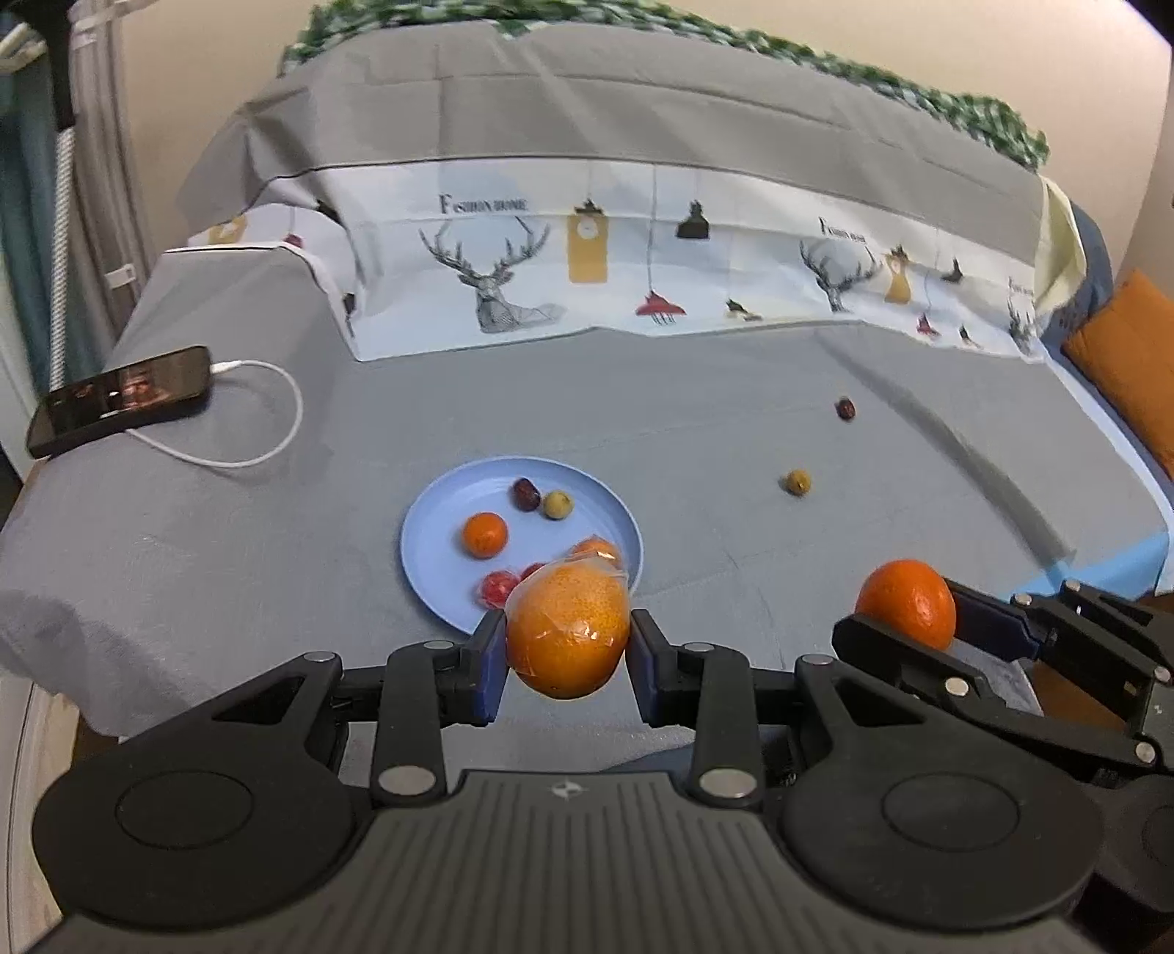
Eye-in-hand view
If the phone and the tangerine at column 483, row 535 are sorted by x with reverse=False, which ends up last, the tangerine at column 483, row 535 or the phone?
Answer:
the tangerine
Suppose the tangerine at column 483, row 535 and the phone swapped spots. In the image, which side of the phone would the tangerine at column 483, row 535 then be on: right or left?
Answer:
left
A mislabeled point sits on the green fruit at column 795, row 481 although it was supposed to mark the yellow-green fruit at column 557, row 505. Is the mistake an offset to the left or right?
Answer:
right
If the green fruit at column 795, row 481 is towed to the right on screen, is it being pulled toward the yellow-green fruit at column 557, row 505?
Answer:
no
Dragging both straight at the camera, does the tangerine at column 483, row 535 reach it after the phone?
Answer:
yes
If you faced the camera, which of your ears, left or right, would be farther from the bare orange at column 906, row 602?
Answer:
right
